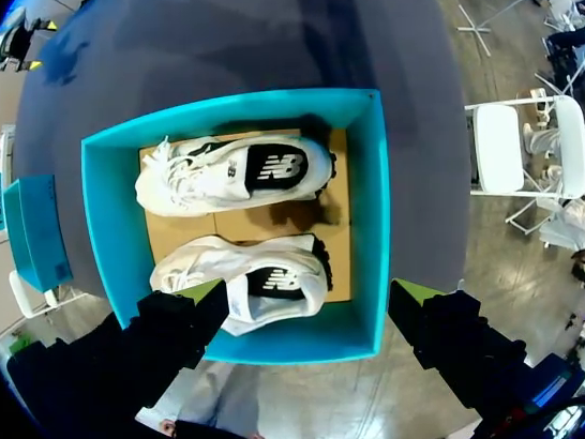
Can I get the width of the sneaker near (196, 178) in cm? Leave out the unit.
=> 7.3
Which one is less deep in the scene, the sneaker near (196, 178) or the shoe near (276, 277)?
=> sneaker
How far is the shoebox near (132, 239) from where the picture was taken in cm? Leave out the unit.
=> 28.6
